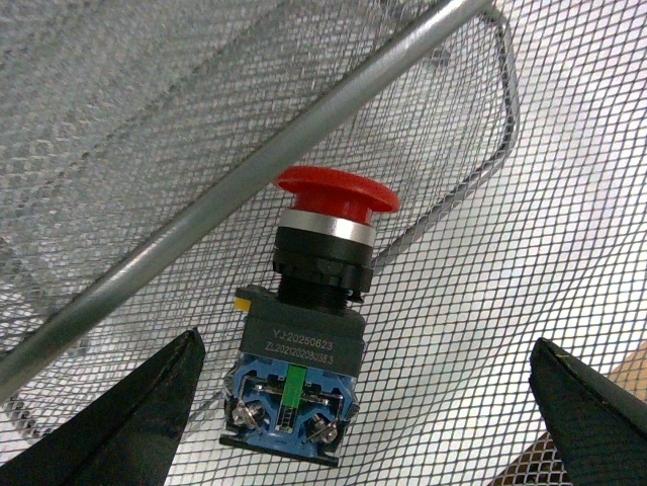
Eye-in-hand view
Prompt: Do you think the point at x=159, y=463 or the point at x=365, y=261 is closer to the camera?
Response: point at x=159, y=463

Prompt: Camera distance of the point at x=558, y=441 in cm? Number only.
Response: 8.9

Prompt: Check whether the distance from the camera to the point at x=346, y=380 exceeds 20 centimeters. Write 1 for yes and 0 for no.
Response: 0

